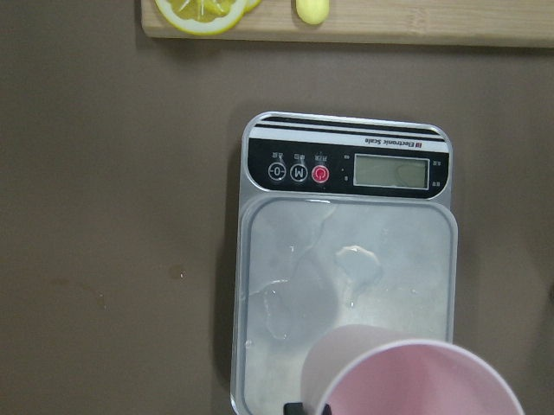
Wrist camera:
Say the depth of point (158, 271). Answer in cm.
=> roughly 27.2 cm
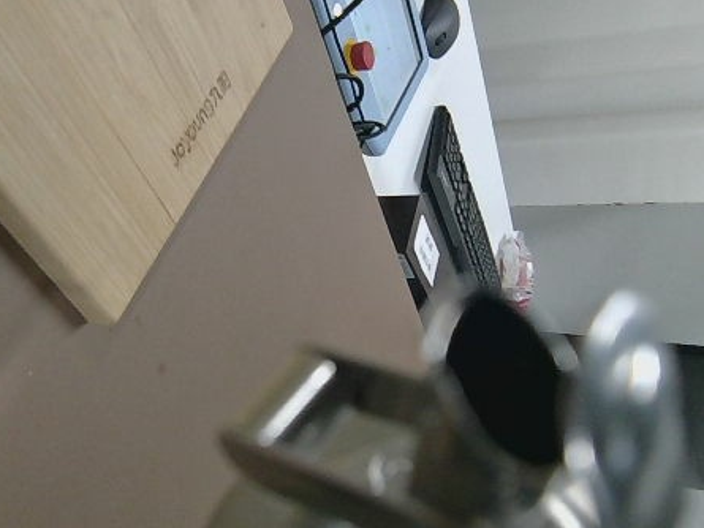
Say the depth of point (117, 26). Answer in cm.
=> roughly 32.3 cm
